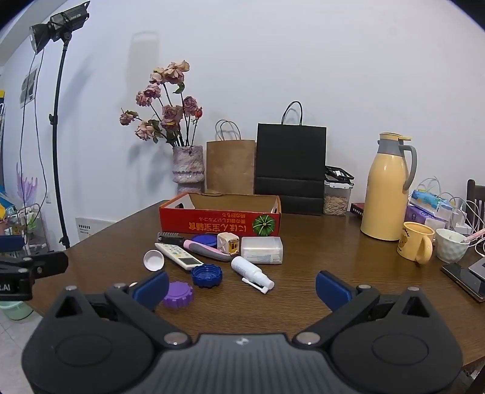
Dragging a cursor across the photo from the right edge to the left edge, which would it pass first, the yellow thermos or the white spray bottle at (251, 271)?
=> The yellow thermos
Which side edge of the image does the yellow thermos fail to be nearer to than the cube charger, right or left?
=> Left
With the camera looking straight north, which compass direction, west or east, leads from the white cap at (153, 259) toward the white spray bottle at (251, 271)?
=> East
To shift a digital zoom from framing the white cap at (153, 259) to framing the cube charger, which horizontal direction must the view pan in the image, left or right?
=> Right
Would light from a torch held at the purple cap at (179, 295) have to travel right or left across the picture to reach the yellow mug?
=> Right
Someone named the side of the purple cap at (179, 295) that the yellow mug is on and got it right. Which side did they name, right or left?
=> Right
